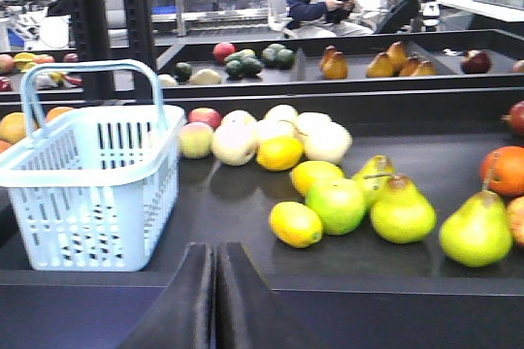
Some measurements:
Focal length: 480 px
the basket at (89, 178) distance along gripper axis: 37.5 cm
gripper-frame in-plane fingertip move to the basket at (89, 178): 12.8 cm left and 13.4 cm down
